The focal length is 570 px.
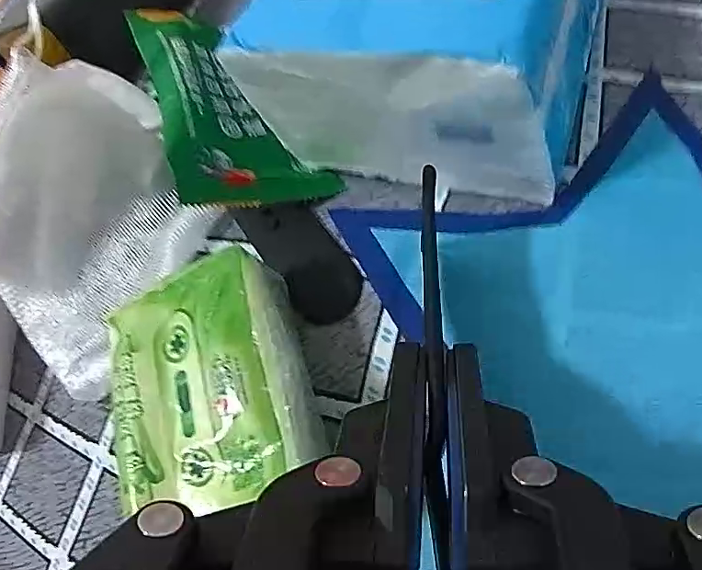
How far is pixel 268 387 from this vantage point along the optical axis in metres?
0.128

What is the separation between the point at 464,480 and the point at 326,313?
0.275 ft

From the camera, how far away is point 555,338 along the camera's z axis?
0.129 metres

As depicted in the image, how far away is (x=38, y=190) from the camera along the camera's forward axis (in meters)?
0.175

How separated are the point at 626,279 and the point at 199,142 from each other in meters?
0.131

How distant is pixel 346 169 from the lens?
0.577ft

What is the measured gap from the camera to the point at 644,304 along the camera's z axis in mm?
123

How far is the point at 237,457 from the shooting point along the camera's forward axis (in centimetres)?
12.3

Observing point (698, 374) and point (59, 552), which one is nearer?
point (698, 374)

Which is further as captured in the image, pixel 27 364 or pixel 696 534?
pixel 27 364

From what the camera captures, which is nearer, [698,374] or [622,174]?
[698,374]

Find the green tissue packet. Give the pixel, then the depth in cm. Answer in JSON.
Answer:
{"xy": [213, 381], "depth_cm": 13.3}

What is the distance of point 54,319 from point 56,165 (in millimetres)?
53

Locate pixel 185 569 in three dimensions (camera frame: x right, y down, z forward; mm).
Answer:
(-22, 37, 65)

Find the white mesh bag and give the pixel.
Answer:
[75, 179]

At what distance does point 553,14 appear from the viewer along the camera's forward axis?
117 mm

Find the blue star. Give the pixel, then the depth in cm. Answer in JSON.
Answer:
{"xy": [636, 326], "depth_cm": 12.2}

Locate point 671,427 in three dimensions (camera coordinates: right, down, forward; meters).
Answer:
(0.068, 0.033, 0.107)

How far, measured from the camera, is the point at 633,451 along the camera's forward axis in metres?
0.109
